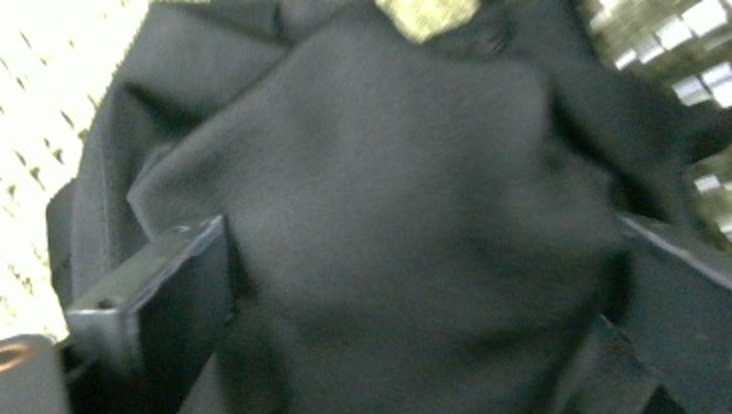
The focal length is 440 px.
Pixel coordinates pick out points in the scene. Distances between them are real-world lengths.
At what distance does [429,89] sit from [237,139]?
4.2 cm

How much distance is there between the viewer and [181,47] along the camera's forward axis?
10.4 centimetres

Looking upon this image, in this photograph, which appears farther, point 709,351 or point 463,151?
point 463,151

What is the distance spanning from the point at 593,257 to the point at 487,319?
0.025m

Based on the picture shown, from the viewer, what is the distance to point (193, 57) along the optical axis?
103 millimetres

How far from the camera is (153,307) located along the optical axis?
64 millimetres

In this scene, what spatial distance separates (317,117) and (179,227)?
0.036 m

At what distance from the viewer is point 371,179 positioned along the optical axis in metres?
0.088

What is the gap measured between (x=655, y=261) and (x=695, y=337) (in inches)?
0.56

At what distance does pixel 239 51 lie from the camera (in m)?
0.101

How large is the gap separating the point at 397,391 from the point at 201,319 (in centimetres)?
4.3

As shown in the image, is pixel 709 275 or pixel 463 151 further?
pixel 463 151

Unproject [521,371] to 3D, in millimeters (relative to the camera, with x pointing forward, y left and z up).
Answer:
(92, -33, -35)

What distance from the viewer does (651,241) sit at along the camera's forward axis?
3.12 inches

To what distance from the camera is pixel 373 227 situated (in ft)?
0.288

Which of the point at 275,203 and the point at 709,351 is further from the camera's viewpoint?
the point at 275,203

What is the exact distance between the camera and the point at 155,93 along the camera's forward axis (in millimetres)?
105

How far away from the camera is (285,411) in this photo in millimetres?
94

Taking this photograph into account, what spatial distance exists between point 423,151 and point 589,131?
0.038 meters

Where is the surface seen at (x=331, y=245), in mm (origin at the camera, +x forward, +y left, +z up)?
(88, 7, -8)

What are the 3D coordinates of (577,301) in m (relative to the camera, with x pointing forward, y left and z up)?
(0.090, -0.044, -0.020)
